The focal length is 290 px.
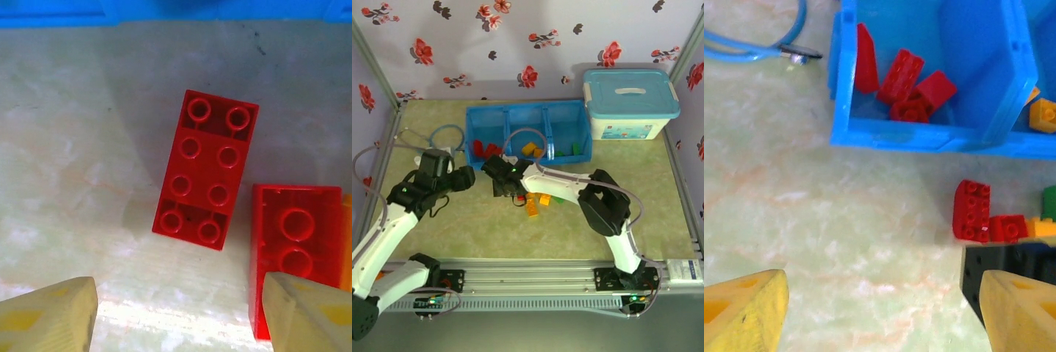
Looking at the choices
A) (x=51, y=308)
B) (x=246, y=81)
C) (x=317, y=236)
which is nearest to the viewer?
(x=51, y=308)

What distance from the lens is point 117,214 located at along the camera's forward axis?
14.6cm

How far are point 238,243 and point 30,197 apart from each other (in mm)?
110

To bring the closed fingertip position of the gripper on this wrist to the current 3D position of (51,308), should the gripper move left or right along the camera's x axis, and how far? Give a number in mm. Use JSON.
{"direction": "left", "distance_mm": 32}

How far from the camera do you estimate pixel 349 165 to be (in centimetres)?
13.2

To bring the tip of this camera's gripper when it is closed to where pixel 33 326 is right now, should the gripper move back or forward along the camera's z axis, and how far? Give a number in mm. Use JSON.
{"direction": "back", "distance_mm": 30}

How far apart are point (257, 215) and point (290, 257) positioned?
0.072 ft

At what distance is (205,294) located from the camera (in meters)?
0.141

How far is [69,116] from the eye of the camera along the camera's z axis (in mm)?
147

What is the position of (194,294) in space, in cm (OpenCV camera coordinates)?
(0.9, 5.9, 14.2)

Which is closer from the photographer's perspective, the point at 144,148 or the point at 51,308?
the point at 51,308

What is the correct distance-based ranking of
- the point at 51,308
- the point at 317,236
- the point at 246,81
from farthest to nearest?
1. the point at 246,81
2. the point at 317,236
3. the point at 51,308

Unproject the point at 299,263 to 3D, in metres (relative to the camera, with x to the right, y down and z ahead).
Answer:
(0.050, 0.035, 0.115)

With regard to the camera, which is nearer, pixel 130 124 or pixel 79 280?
pixel 79 280

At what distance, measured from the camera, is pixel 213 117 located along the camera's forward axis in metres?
0.123

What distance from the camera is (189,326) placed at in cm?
14.3

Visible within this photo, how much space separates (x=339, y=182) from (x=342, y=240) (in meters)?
0.034

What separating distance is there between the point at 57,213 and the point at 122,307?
0.059 m

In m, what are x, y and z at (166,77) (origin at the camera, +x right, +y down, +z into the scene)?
(-0.005, -0.048, 0.141)

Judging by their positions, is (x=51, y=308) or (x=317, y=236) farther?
(x=317, y=236)

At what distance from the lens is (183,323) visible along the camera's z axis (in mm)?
143

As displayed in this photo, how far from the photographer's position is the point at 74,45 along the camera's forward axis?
0.478 feet

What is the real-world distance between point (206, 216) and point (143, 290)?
0.182 feet

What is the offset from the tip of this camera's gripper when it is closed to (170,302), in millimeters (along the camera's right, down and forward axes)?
(-4, 27, 51)

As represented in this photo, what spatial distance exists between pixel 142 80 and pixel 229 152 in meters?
0.059

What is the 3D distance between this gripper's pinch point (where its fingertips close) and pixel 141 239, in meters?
0.055

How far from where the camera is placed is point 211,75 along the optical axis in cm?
13.8
